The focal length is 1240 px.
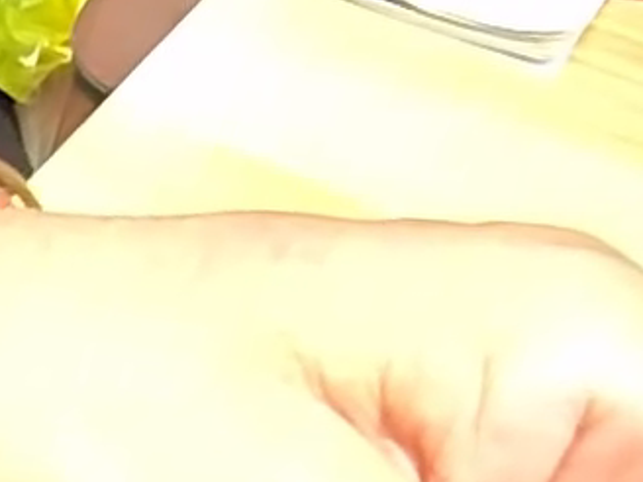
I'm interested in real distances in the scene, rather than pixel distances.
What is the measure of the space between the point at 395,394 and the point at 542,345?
0.014 m

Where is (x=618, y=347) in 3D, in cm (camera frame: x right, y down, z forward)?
(2.7, 1.0, 11.6)

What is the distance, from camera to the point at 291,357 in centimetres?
11.3

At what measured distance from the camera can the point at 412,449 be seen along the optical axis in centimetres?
11.7

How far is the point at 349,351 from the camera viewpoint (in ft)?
0.373

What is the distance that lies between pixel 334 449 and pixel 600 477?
25 mm

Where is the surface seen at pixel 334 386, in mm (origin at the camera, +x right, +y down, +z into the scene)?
(1, 13, 113)

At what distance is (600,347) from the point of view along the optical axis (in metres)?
0.116

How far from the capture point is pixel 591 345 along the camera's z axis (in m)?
0.116

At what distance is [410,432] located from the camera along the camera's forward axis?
0.380 feet

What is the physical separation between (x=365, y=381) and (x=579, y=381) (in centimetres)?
1.9

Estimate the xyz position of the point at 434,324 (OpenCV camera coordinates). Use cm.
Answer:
(1.0, 0.7, 11.4)

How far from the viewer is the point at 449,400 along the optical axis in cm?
11.4

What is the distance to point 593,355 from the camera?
115 mm

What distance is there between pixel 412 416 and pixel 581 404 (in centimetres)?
1.5

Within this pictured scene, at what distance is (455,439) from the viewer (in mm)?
115
